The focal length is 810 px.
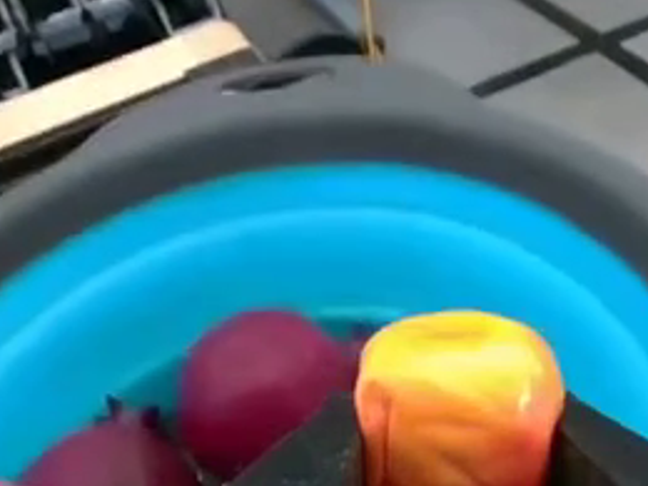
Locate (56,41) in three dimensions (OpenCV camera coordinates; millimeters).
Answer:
(-718, -540, 2251)

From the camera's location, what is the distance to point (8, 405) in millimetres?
201

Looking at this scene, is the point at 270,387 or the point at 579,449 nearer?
the point at 579,449

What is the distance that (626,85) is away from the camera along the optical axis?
2.057 meters

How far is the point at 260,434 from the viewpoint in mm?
194

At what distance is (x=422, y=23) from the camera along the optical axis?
8.235 feet

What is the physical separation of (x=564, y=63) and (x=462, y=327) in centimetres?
224.5

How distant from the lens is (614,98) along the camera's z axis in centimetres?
203.0

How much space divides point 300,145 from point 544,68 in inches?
83.36

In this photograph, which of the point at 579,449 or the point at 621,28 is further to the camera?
the point at 621,28

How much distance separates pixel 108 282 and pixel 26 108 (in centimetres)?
55.7

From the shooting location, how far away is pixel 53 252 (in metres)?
0.210

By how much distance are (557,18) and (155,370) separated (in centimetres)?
236.8

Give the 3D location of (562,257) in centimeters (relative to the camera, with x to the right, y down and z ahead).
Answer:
(5.4, 0.3, 18.0)

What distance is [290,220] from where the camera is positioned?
0.218 metres

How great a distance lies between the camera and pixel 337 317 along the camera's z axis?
218 millimetres

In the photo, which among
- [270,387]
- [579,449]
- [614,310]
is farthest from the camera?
[270,387]

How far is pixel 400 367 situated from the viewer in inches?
3.71

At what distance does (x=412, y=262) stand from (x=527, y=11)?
94.94 inches

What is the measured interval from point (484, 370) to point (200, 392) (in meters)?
0.122

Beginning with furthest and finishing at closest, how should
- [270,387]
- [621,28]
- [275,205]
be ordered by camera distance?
[621,28], [275,205], [270,387]

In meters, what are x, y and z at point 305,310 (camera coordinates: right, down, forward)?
(-0.005, 0.018, 0.220)

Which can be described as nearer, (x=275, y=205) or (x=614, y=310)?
(x=614, y=310)
